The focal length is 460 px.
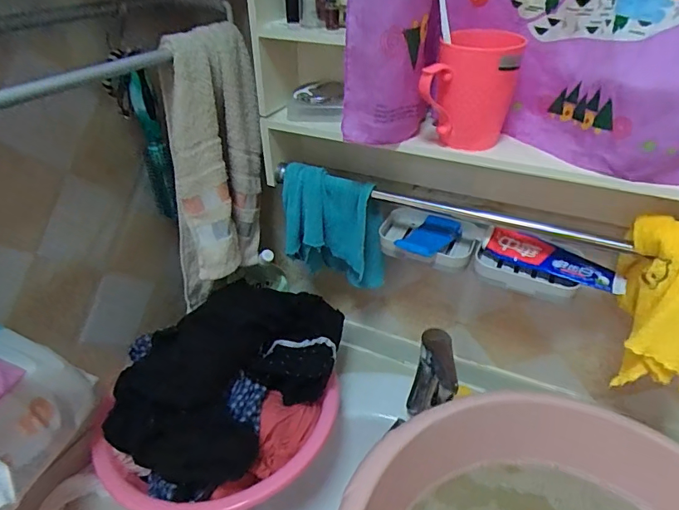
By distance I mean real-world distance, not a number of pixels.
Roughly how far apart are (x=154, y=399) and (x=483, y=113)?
0.530 m

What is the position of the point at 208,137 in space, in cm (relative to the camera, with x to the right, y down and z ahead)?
(-15.7, -14.1, 55.4)

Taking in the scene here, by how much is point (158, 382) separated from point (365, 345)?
0.401m

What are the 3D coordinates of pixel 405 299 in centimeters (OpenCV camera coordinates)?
(11.6, 7.8, 81.1)

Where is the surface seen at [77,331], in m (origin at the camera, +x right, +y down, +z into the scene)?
(-0.368, 0.108, 0.650)

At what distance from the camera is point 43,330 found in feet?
1.978

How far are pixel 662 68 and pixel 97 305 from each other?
721 mm

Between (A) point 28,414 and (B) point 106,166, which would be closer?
(A) point 28,414

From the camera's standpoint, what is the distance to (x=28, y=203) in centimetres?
59.6

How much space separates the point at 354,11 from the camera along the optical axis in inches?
18.08

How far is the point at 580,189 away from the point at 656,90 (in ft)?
0.627

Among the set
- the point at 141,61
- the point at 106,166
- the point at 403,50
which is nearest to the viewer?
the point at 403,50

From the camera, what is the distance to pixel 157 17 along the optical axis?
572 mm

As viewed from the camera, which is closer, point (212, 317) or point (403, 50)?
point (403, 50)

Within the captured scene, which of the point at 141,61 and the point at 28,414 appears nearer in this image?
the point at 28,414

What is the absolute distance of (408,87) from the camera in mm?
492

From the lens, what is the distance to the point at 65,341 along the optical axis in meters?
0.638

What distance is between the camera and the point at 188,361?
62.6 centimetres

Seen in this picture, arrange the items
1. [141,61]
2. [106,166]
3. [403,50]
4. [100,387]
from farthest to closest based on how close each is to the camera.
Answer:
[100,387], [106,166], [141,61], [403,50]

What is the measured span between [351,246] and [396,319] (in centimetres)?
24.6

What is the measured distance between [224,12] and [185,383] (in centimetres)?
47.7

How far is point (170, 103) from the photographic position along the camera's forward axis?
0.529m

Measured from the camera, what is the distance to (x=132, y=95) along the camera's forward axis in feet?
1.842
